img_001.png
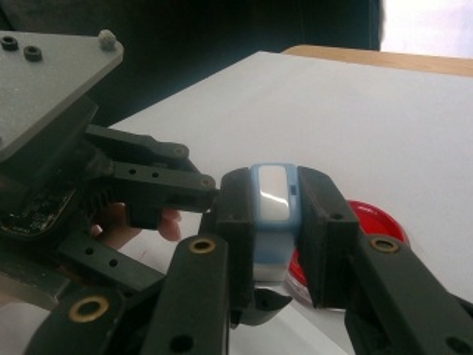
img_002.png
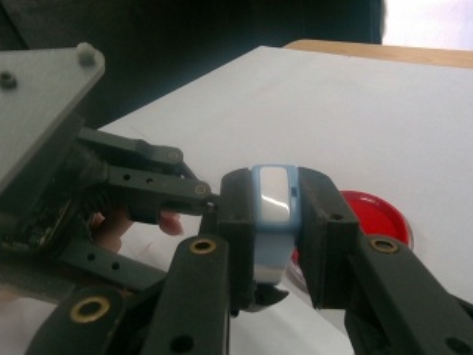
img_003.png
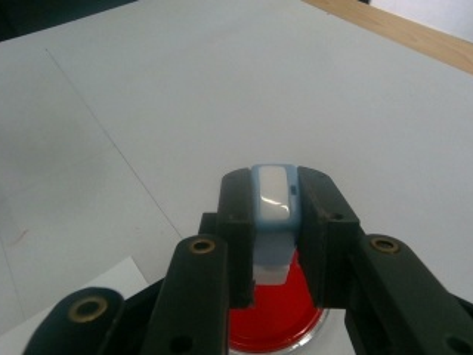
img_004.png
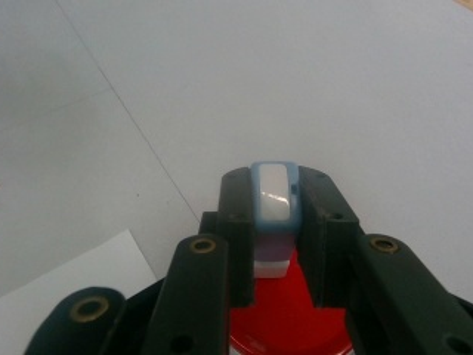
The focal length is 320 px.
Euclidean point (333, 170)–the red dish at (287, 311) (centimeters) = 8
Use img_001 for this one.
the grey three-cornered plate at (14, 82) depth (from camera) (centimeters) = 9
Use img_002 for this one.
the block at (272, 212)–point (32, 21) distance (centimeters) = 111
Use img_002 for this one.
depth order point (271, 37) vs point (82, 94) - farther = point (271, 37)
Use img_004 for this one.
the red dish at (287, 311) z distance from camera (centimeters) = 13
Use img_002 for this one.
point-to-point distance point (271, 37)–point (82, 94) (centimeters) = 132
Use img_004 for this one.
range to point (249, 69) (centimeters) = 22
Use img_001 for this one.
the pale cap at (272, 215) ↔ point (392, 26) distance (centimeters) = 179
